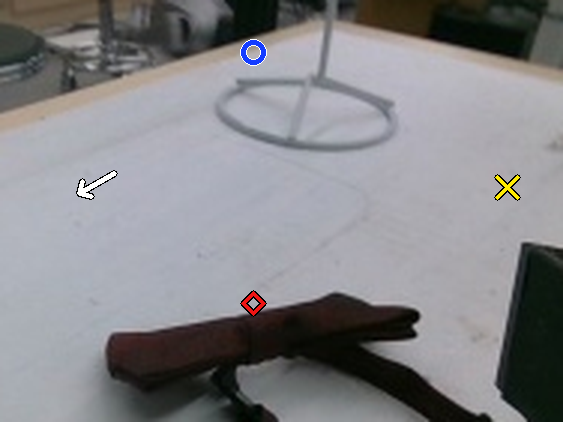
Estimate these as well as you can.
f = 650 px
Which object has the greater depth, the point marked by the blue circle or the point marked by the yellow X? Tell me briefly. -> the point marked by the blue circle
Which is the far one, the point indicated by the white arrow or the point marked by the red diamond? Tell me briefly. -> The point indicated by the white arrow is further away.
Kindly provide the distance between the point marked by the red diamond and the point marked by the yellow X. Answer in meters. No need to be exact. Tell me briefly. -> I'd say 0.22 meters.
